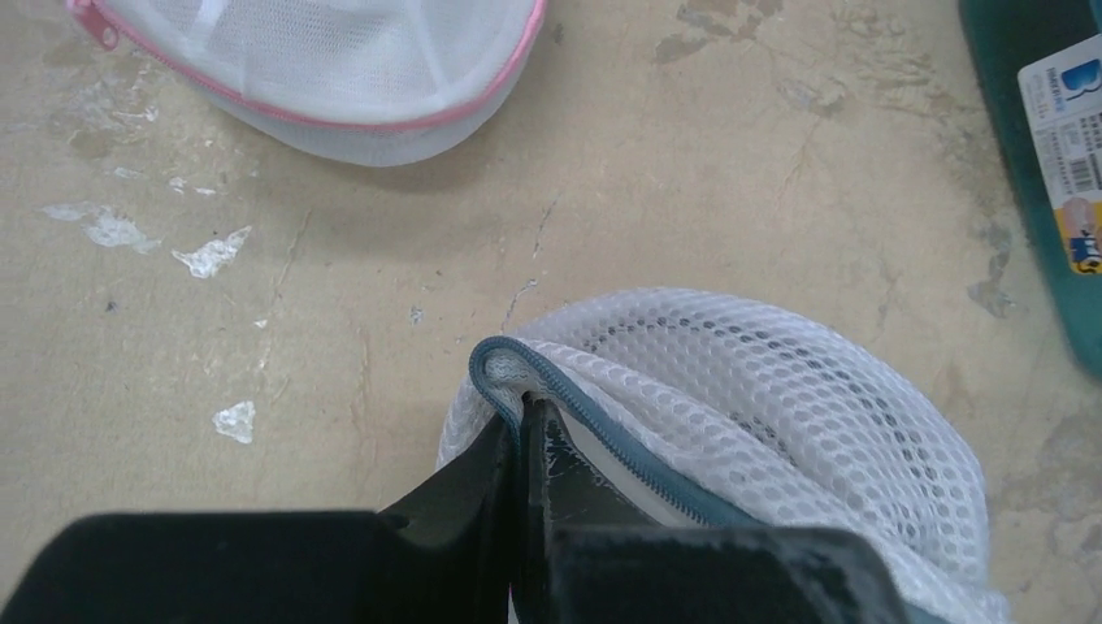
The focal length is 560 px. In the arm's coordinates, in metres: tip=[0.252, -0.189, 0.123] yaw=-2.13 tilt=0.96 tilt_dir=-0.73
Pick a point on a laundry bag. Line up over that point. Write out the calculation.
Laundry bag: at (369, 78)
Going straight down, the gripper lands at: (481, 397)
Gap right in the image ≈ -0.046 m
Gap up in the image ≈ 0.098 m
Image right, in the arm's axes = (cos(yaw), sin(yaw)) = (cos(-2.13), sin(-2.13)) = (-0.531, -0.848)
Image up, in the arm's axes = (-sin(yaw), cos(yaw)) = (0.848, -0.531)
Move = gap right × image right + gap up × image up = -0.046 × (-0.531, -0.848) + 0.098 × (0.848, -0.531) = (0.108, -0.013) m
Goal = tip + move = (0.252, -0.189) + (0.108, -0.013) = (0.360, -0.202) m
Distance to move = √(0.108² + (-0.013)²) = 0.109 m
Lined up to begin with (within 0.02 m)? 0.109 ≥ 0.02, so no
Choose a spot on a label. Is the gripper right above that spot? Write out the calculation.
Label: at (1062, 78)
Going straight down, the gripper lands at: (481, 397)
Gap right in the image ≈ 0.302 m
Gap up in the image ≈ 0.170 m
Image right, in the arm's axes = (cos(yaw), sin(yaw)) = (cos(-2.13), sin(-2.13)) = (-0.531, -0.848)
Image up, in the arm's axes = (-sin(yaw), cos(yaw)) = (0.848, -0.531)
Move = gap right × image right + gap up × image up = 0.302 × (-0.531, -0.848) + 0.170 × (0.848, -0.531) = (-0.016, -0.346) m
Goal = tip + move = (0.252, -0.189) + (-0.016, -0.346) = (0.236, -0.535) m
Distance to move = √((-0.016)² + (-0.346)²) = 0.346 m
Lined up (within 0.02 m)? 0.346 ≥ 0.02, so no
